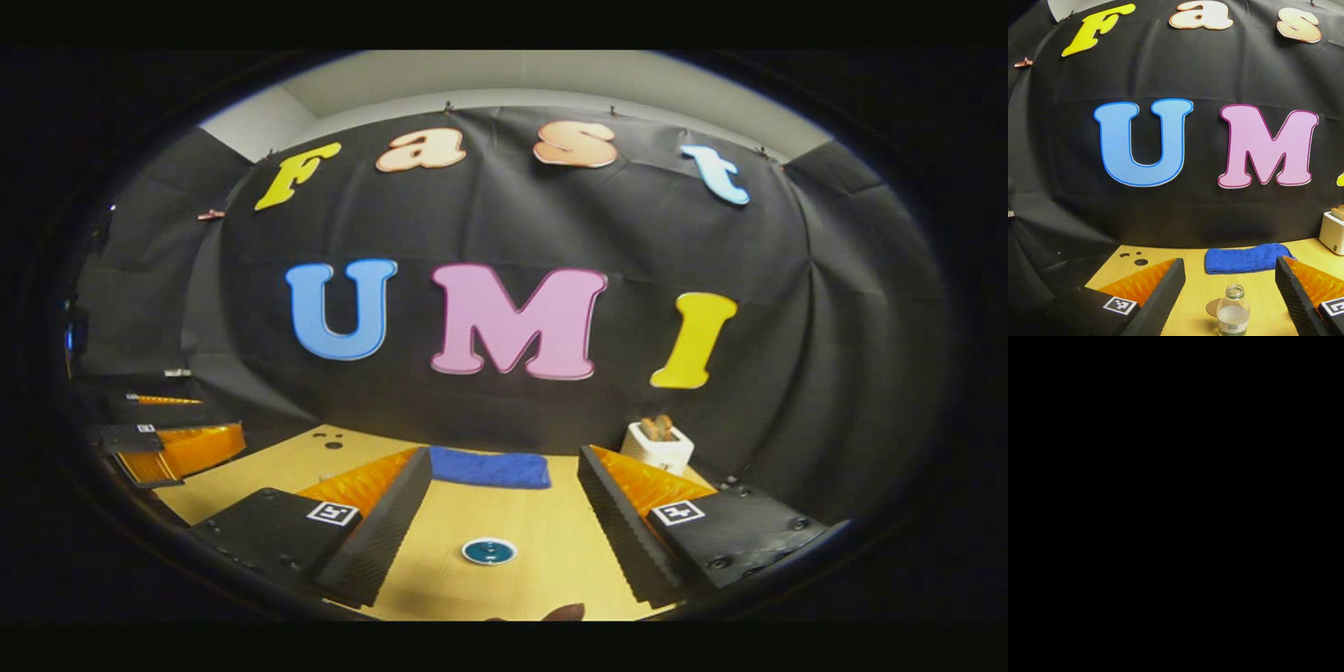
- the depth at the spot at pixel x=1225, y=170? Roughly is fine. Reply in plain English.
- I'd say 619 mm.
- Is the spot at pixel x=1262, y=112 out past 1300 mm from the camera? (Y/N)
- N
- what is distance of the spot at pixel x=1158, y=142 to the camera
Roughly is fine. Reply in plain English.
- It's roughly 624 mm from the lens.
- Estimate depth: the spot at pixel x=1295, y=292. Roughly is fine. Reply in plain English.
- The spot at pixel x=1295, y=292 sits about 73 mm away.
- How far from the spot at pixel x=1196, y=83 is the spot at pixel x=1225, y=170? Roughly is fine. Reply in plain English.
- I'd say 344 mm.
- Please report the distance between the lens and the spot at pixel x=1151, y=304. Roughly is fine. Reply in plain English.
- About 80 mm.
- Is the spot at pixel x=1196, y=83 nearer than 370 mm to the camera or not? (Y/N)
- N
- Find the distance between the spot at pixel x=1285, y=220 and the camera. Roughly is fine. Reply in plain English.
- I'd estimate 626 mm.
